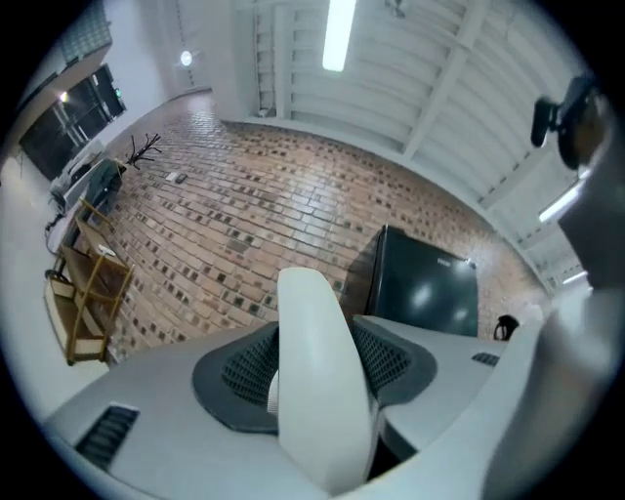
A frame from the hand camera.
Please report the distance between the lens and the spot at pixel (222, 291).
It's about 62.8 cm away.
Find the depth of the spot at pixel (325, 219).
The spot at pixel (325, 219) sits about 86.9 cm away.
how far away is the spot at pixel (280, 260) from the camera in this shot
It's about 73.2 cm away.
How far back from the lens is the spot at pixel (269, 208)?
It's 85.4 cm away.
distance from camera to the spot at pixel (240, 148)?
Close to 109.2 cm.
